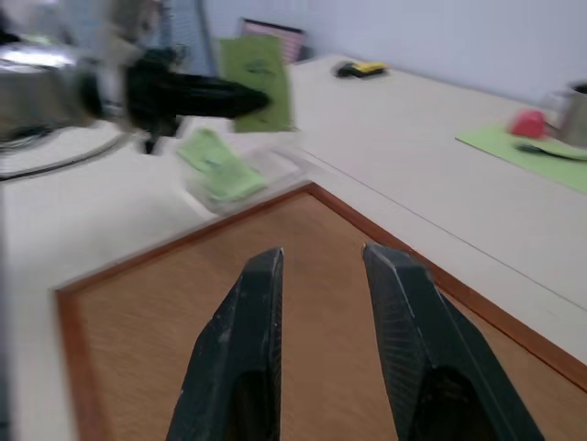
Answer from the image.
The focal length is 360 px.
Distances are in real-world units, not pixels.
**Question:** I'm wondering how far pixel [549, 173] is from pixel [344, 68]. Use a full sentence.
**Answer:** A string stretched from pixel [344, 68] to pixel [549, 173] would measure 0.464 m.

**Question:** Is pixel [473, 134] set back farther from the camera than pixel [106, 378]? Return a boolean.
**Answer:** True

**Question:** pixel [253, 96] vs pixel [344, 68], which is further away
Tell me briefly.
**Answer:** For pixel [253, 96] versus pixel [344, 68], the deeper object is pixel [344, 68].

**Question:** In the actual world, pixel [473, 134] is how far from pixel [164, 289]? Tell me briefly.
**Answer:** As the crow flies, pixel [473, 134] to pixel [164, 289] is 0.472 m.

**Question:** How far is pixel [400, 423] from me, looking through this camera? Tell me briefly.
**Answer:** Pixel [400, 423] appears at a camera distance of 0.072 m.

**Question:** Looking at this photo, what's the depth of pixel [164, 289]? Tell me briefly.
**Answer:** By my estimate, pixel [164, 289] is 0.310 m from the camera.

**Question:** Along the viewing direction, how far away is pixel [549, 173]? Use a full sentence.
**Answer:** Relative to the camera, pixel [549, 173] sits at a depth of 0.439 m.

